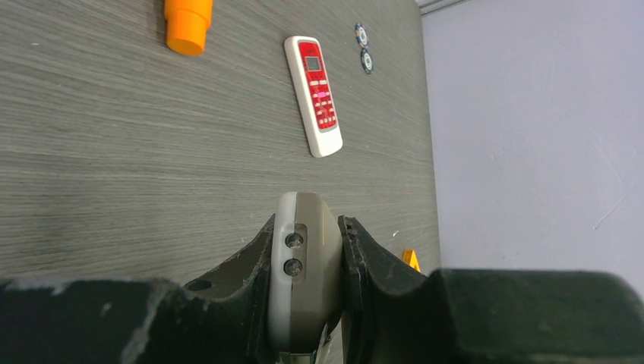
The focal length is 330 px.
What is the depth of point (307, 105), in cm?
35.6
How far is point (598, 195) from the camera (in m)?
0.67
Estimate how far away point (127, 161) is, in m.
0.21
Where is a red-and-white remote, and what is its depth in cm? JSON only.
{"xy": [304, 58], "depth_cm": 35.4}
